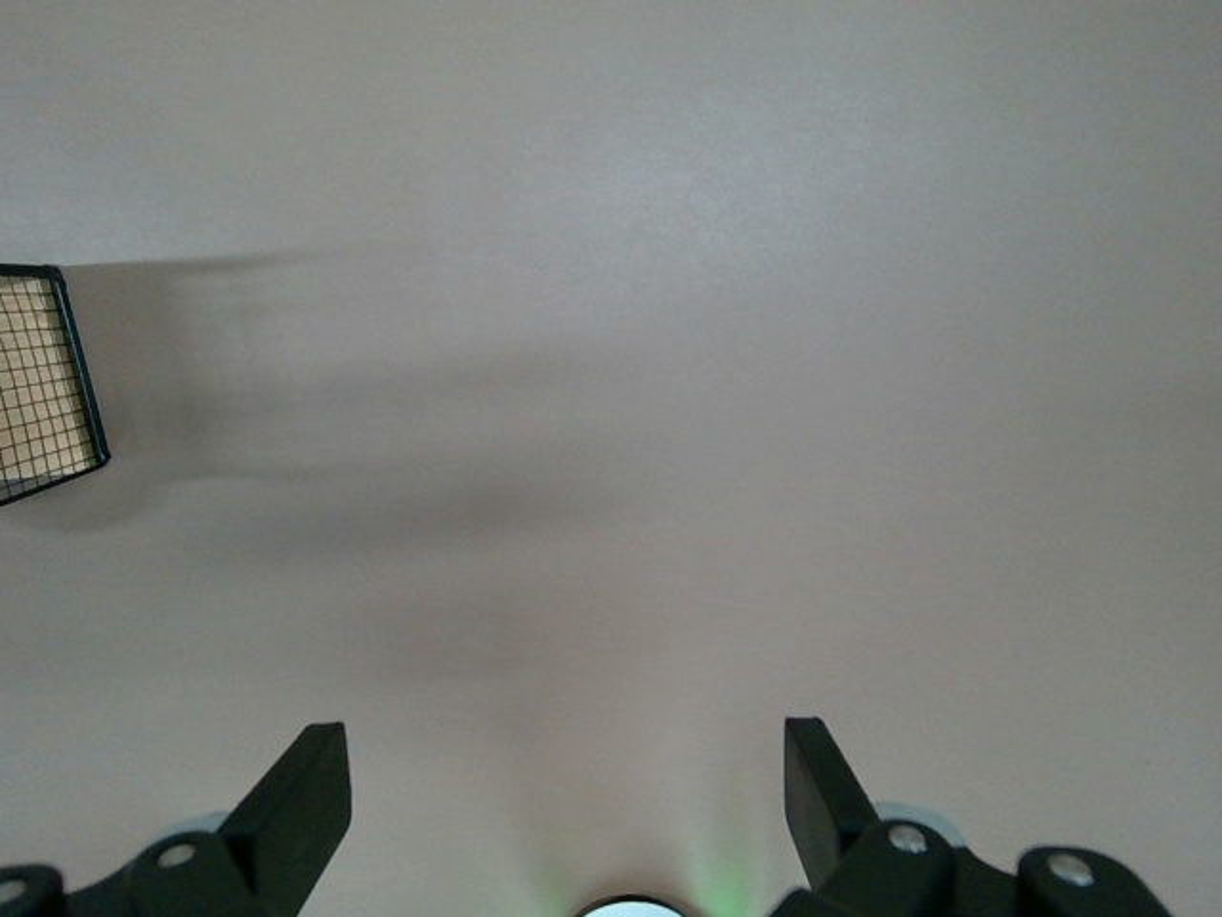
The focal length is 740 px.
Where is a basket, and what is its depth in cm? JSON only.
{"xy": [42, 383], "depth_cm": 56.8}
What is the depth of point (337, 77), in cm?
53.2
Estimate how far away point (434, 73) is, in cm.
53.3
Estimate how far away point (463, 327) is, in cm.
58.0
